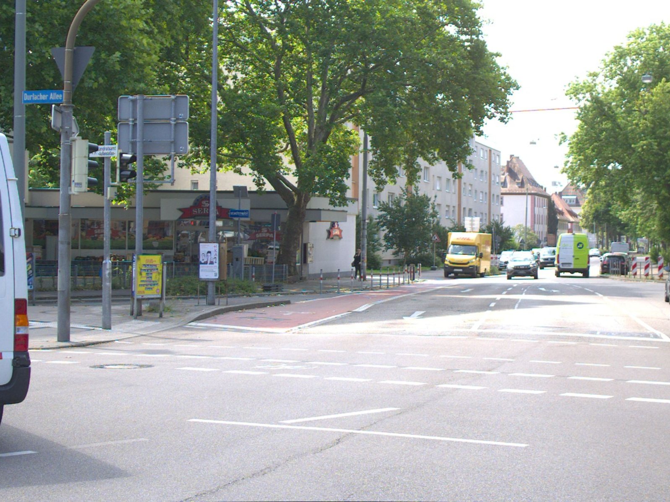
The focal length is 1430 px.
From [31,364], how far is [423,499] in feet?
9.97

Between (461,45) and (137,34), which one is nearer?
(137,34)

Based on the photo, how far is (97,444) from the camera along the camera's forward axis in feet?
34.7

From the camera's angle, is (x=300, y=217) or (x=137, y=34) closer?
(x=137, y=34)

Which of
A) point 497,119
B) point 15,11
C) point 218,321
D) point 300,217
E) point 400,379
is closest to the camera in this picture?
point 400,379

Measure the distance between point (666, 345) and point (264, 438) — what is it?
12.9 meters

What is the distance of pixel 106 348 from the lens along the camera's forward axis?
69.7ft

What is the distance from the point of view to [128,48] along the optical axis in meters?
38.3

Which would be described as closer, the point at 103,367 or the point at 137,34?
the point at 103,367

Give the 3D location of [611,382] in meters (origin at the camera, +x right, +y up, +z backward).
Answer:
(3.10, -1.46, -16.09)

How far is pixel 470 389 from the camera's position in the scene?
14.9 m

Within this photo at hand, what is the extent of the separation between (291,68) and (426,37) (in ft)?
20.4

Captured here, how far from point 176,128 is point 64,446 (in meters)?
18.8

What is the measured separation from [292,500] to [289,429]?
10.6 feet

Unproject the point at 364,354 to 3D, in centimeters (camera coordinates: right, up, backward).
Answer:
(41, -143, -1996)

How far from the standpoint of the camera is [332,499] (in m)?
8.43

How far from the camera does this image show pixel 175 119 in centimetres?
2879

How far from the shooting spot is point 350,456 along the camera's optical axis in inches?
398

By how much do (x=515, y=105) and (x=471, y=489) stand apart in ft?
173

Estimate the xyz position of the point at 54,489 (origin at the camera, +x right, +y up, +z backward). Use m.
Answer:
(-1.72, -1.45, -8.75)

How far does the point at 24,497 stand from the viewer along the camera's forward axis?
8.60 metres

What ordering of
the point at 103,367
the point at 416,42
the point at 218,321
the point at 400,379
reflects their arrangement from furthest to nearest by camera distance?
the point at 416,42
the point at 218,321
the point at 103,367
the point at 400,379

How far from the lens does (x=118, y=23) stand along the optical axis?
37.6m
